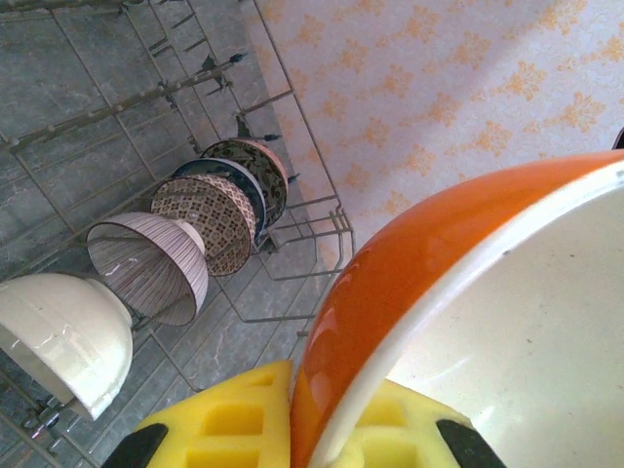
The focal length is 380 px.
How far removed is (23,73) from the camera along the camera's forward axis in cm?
36.0

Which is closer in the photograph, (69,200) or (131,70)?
(69,200)

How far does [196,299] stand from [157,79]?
33.6cm

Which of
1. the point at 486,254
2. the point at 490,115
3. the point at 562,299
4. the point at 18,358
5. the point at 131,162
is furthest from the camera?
the point at 490,115

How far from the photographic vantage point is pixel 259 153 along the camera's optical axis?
431 mm

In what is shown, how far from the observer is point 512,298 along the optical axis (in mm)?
115

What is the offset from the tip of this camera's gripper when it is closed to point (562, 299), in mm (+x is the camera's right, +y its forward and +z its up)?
(75, 21, 15)

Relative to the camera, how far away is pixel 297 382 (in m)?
0.073

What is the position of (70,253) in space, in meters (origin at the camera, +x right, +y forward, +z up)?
(-0.227, 0.365, -0.017)

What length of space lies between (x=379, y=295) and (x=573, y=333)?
0.302ft

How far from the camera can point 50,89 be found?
0.378 meters

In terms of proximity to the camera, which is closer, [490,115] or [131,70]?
[131,70]

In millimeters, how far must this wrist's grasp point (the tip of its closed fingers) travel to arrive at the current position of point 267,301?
517

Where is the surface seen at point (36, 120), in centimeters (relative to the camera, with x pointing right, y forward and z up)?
(-25.8, 36.2, 10.9)

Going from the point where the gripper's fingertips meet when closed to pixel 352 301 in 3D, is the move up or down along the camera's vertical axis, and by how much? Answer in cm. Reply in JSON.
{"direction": "up", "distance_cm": 2.2}

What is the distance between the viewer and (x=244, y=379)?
0.078m

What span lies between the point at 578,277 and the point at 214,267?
0.351 meters

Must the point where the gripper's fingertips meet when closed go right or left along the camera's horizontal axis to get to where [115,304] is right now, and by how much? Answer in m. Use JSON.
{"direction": "left", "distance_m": 0.140}

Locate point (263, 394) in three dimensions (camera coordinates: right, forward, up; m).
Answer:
(-0.008, 0.072, -0.030)

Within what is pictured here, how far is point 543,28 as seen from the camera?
1.816 feet

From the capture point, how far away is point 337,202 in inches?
30.94

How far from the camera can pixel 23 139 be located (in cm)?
34.7

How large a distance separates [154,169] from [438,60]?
1.575 ft

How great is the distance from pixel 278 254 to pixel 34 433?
0.399m

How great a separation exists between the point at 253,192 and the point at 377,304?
360 mm

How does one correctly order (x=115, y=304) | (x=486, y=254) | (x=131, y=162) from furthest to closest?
(x=131, y=162) > (x=115, y=304) > (x=486, y=254)

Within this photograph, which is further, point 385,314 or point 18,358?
point 18,358
